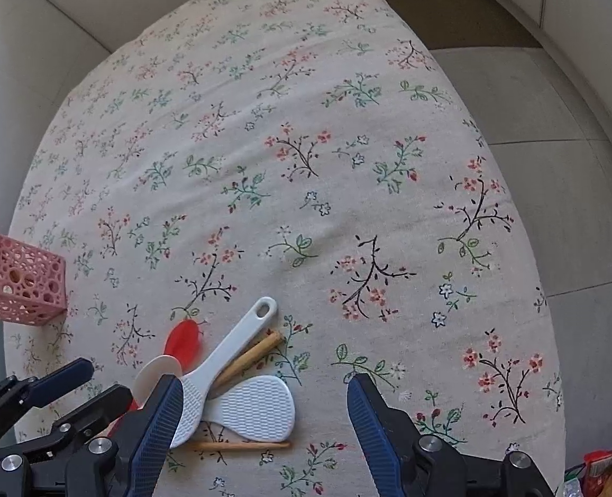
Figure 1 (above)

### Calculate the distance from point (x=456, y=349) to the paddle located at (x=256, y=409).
Roughly 5.3 inches

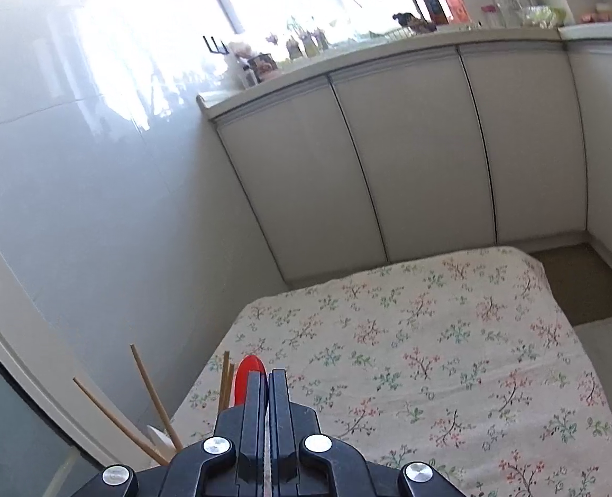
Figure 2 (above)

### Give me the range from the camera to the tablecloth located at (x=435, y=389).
Roughly 14.3 inches

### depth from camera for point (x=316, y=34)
Roughly 51.3 inches

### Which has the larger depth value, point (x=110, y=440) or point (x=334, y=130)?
Point (x=334, y=130)

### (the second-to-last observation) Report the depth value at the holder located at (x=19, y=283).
Roughly 9.1 inches

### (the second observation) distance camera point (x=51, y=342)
Roughly 11.1 inches

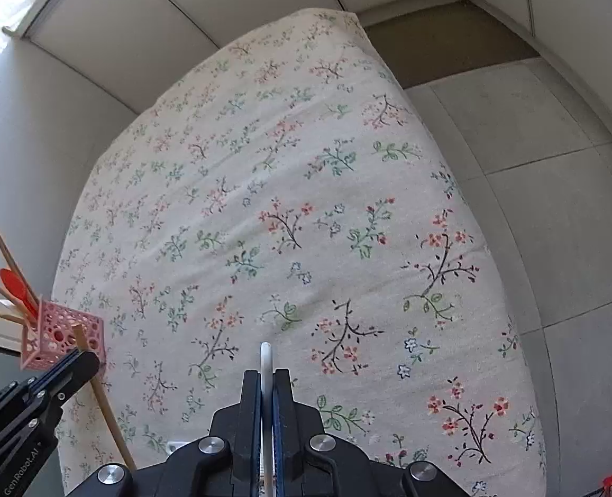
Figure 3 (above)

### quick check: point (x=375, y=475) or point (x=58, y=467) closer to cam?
Point (x=375, y=475)

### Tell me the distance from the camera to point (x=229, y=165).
Roughly 14.6 inches

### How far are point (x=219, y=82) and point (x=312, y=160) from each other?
Roughly 11.4 inches

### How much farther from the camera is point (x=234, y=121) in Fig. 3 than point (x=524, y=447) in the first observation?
10.5 inches

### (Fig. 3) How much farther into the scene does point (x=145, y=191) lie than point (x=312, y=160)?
Roughly 5.7 inches

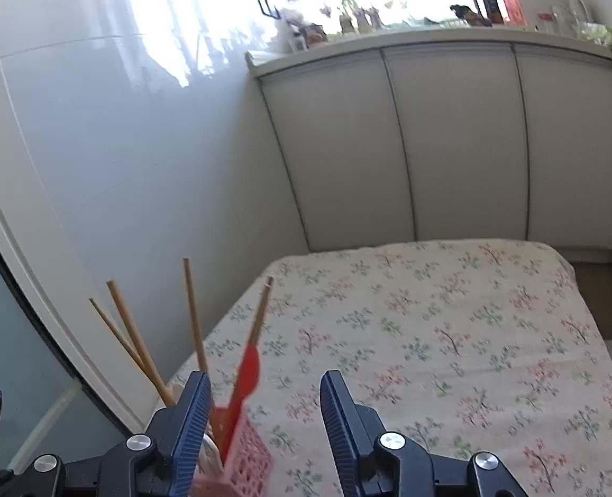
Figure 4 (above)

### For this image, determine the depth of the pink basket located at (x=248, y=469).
Roughly 9.1 inches

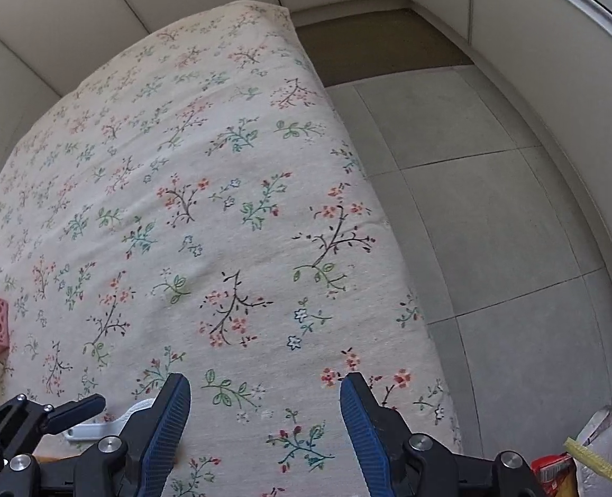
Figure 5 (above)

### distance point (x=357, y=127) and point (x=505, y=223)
Roughly 14.6 inches

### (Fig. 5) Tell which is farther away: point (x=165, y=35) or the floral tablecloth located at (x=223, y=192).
Point (x=165, y=35)

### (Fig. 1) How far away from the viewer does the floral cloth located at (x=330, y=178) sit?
Roughly 9.2 inches

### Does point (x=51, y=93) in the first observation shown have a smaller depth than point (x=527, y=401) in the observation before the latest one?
No

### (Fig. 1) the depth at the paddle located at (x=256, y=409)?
Roughly 7.6 inches

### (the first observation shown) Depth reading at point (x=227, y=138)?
Roughly 11.0 inches

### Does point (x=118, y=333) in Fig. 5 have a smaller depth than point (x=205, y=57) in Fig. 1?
Yes

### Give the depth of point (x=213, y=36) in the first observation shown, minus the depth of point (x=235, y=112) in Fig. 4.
-19.1 inches

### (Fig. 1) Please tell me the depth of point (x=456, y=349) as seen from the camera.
Roughly 6.9 inches

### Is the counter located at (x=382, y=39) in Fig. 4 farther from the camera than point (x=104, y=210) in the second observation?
Yes

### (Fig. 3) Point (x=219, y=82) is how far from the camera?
Roughly 18.6 inches

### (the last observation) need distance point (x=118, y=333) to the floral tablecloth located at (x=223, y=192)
Roughly 5.9 inches

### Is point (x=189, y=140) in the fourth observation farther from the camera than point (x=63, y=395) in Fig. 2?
Yes

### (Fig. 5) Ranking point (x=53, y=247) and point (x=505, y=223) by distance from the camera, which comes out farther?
Point (x=505, y=223)

